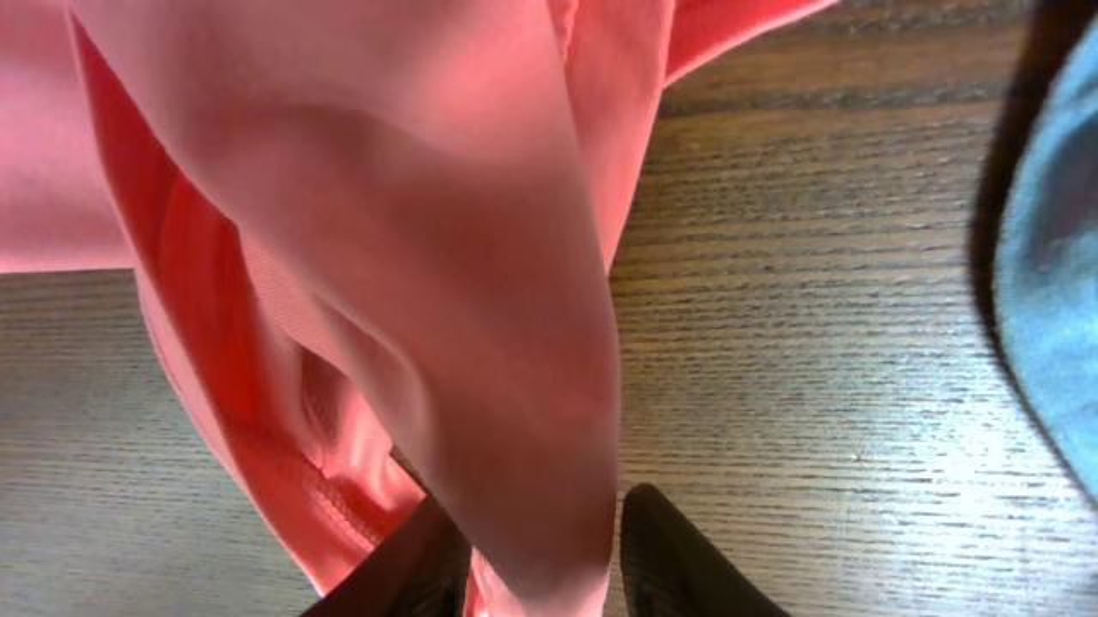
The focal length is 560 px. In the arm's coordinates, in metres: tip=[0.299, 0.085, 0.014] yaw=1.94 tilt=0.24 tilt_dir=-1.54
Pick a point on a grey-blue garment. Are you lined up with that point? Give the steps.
Grey-blue garment: at (1047, 257)
Spot straight below the gripper: (570, 431)
Error right in the image ≈ 0.073 m
Error up in the image ≈ 0.045 m
Image right, in the arm's axes = (cos(yaw), sin(yaw)) = (cos(1.94), sin(1.94)) = (-0.361, 0.933)
Image up, in the arm's axes = (-sin(yaw), cos(yaw)) = (-0.933, -0.361)
Move = error right × image right + error up × image up = 0.073 × (-0.361, 0.933) + 0.045 × (-0.933, -0.361) = (-0.068, 0.052) m
Goal = tip + move = (0.299, 0.085) + (-0.068, 0.052) = (0.231, 0.137) m
Distance to move = √((-0.068)² + 0.052²) = 0.086 m
Lined up (within 0.02 m)? 0.086 ≥ 0.02, so no
